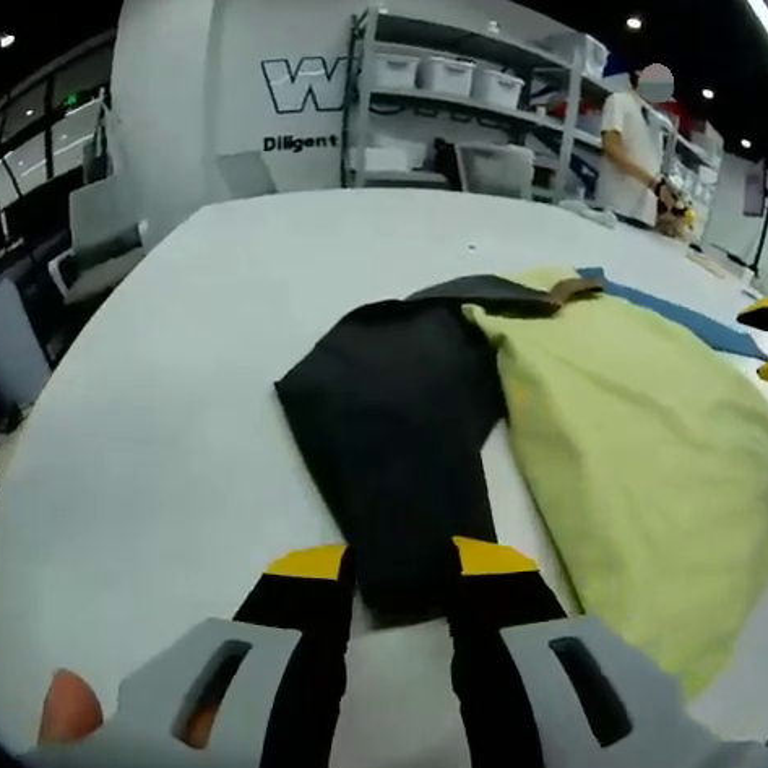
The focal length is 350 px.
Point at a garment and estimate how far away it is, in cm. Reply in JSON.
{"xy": [395, 401], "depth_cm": 17.9}
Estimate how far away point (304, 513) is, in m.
0.137
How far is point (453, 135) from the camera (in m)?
2.156
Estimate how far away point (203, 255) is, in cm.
38.8
